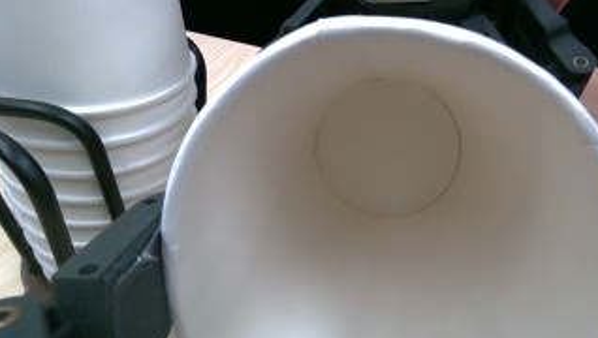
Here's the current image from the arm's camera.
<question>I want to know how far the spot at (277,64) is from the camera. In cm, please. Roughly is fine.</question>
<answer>Close to 6 cm.</answer>
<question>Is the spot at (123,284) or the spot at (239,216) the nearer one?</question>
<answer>The spot at (123,284).</answer>
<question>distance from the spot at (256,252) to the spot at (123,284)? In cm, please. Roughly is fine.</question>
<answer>About 4 cm.</answer>
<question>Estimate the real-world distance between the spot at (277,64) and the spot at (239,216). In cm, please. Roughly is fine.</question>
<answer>I get 4 cm.</answer>
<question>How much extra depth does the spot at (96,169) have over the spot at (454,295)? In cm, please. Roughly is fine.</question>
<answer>7 cm, approximately.</answer>
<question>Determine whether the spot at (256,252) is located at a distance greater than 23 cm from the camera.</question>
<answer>No</answer>
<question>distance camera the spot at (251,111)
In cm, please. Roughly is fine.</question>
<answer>Looks like 7 cm.</answer>
